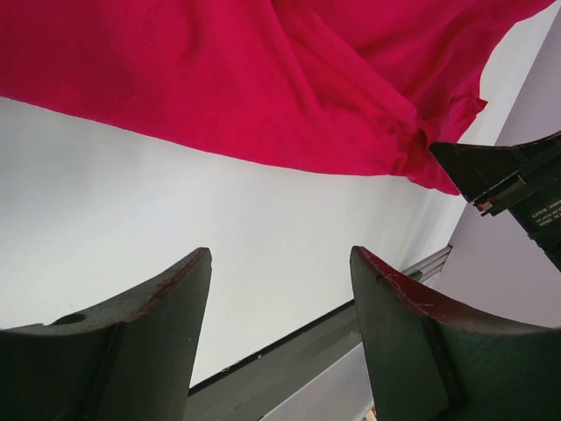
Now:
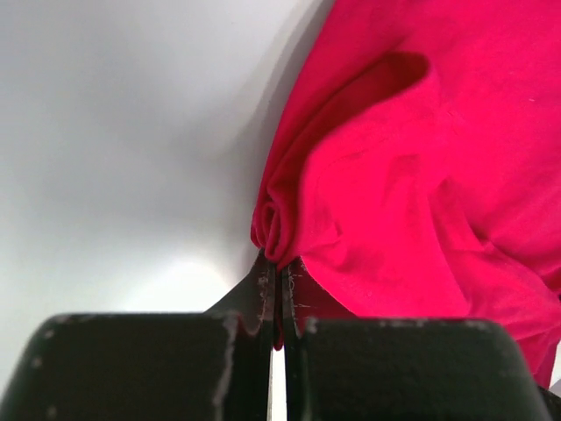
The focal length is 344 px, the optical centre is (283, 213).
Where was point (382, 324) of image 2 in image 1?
on the gripper
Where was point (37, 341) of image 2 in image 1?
on the gripper
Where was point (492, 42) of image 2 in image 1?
out of view
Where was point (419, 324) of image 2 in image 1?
on the gripper
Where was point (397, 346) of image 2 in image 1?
on the gripper
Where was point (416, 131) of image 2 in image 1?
out of view
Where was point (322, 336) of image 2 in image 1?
on the gripper
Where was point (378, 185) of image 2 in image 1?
out of view
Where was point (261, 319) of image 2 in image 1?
on the gripper
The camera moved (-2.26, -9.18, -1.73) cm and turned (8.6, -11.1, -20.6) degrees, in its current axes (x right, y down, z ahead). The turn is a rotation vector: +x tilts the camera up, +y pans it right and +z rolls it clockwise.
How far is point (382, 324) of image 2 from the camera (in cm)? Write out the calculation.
In image 1: it moves with the camera, so can't triangulate
Depth ≈ 3.4 cm
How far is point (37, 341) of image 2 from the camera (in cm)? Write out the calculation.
In image 1: it moves with the camera, so can't triangulate
Depth ≈ 3.3 cm
